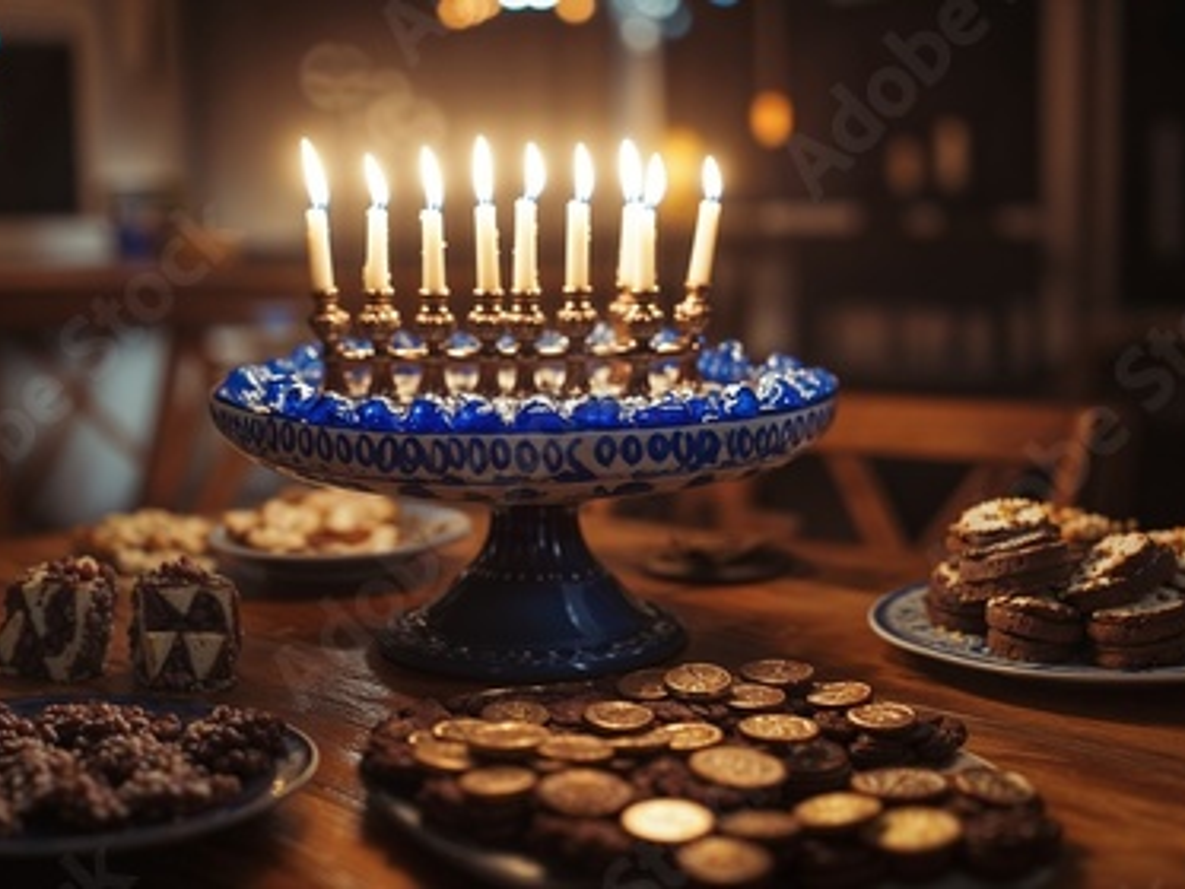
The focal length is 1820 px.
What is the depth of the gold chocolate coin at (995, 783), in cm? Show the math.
Opposite edges: (952, 775), (1038, 798)
Actual size ≈ 5.0 cm
Size in pixels = √((1038 − 952)² + (798 − 775)²) = 89 px
Distance from the camera = focal length × actual size / size in pixels = 1820 × 5.0 / 89 = 102.2 cm
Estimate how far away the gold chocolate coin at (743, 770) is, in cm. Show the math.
Opposite edges: (688, 762), (787, 774)
Actual size ≈ 5.8 cm
Size in pixels = √((787 − 688)² + (774 − 762)²) = 100 px
Distance from the camera = focal length × actual size / size in pixels = 1820 × 5.8 / 100 = 105.6 cm
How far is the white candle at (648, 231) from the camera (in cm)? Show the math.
Opposite edges: (655, 152), (643, 293)
Actual size ≈ 12.1 cm
Size in pixels = √((655 − 643)² + (293 − 152)²) = 142 px
Distance from the camera = focal length × actual size / size in pixels = 1820 × 12.1 / 142 = 155.1 cm
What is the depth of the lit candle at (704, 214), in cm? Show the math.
Opposite edges: (715, 158), (697, 289)
Actual size ≈ 11.5 cm
Size in pixels = √((715 − 697)² + (289 − 158)²) = 132 px
Distance from the camera = focal length × actual size / size in pixels = 1820 × 11.5 / 132 = 158.6 cm
